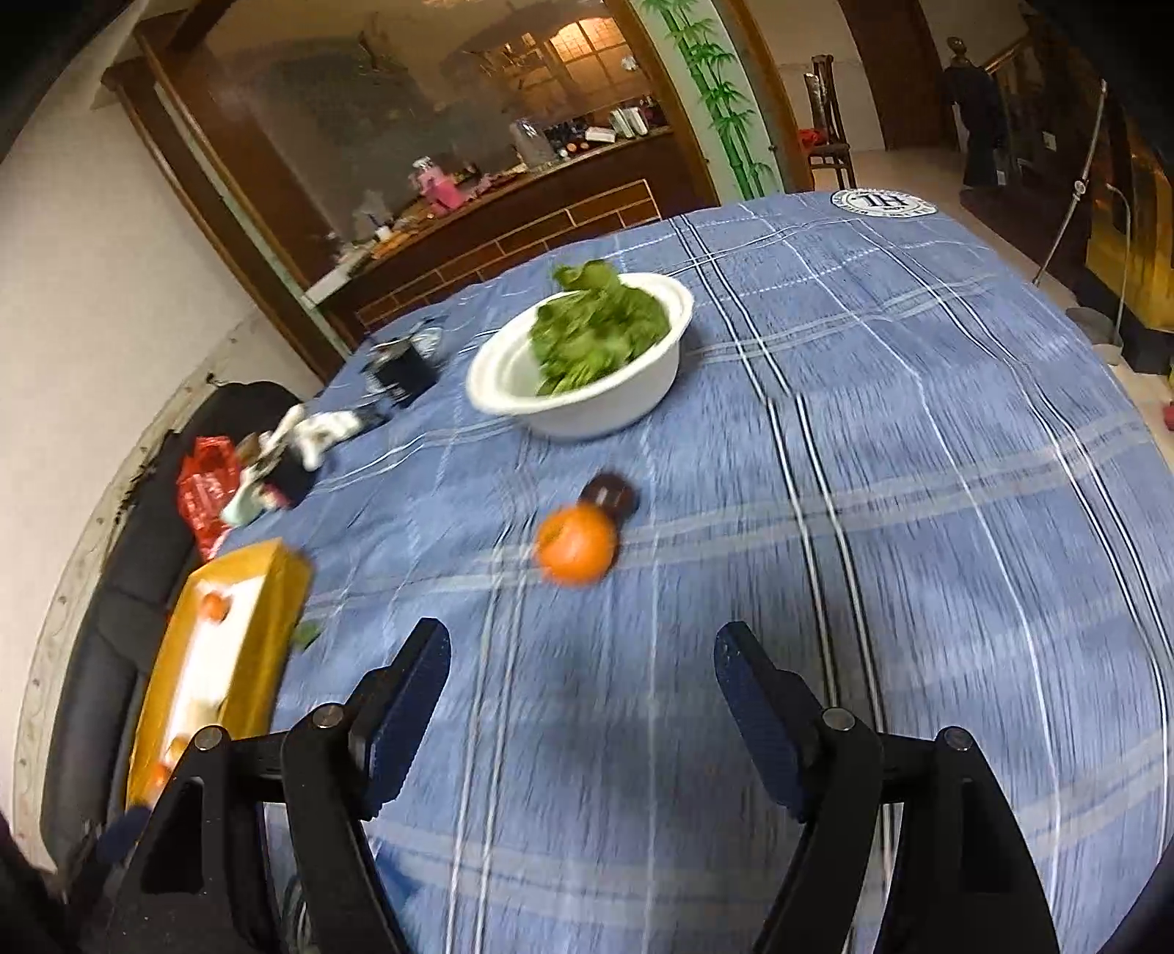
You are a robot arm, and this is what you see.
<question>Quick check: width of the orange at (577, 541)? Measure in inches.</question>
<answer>The orange at (577, 541) has a width of 1.5 inches.</answer>
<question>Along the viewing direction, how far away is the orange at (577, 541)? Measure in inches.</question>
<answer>Along the camera's viewing axis, the orange at (577, 541) is 7.8 inches out.</answer>
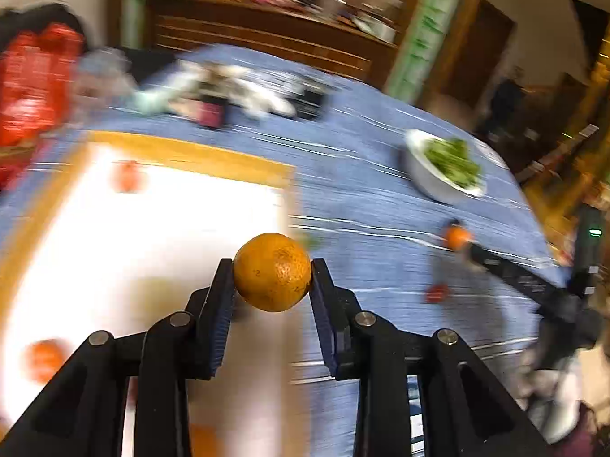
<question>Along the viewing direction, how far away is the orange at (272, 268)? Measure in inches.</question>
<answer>Along the camera's viewing axis, the orange at (272, 268) is 4.3 inches out.</answer>
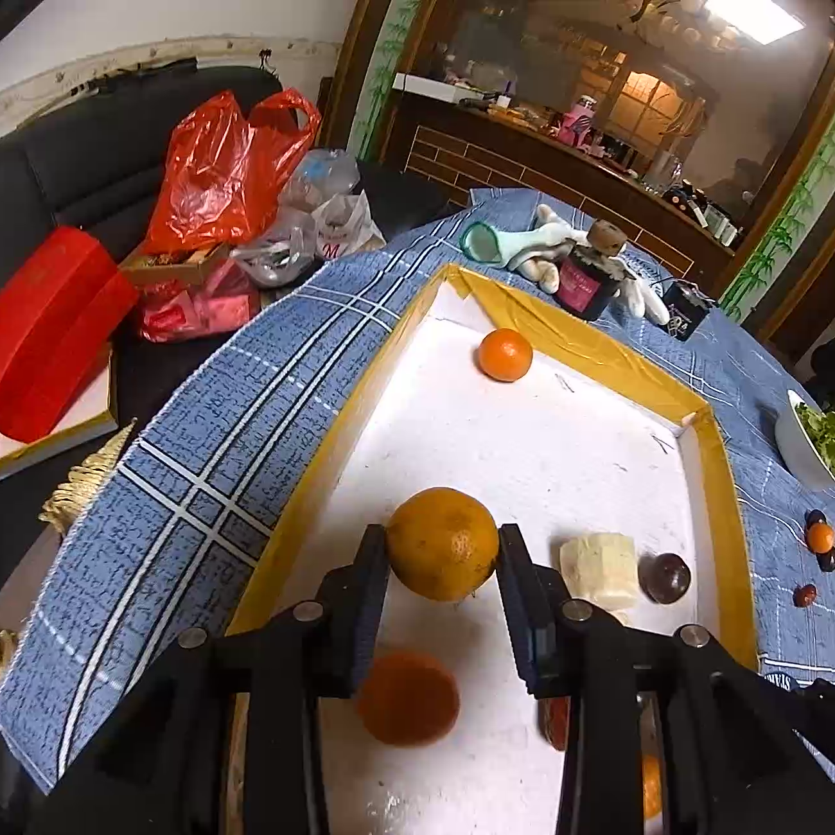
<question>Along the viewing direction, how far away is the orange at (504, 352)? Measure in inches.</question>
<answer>Along the camera's viewing axis, the orange at (504, 352) is 9.0 inches out.</answer>
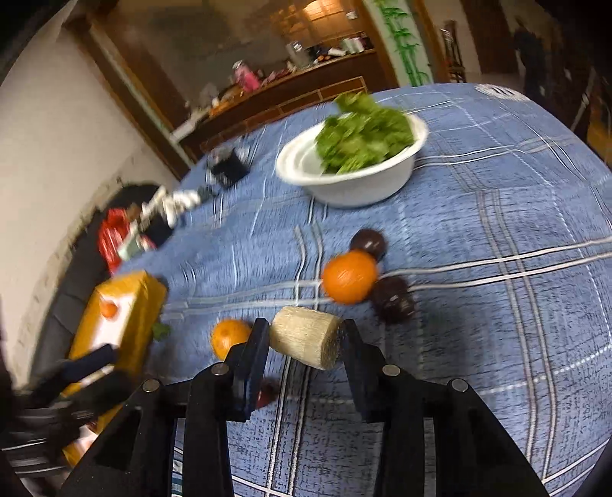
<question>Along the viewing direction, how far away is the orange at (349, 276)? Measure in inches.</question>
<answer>Along the camera's viewing axis, the orange at (349, 276) is 5.4 inches out.</answer>
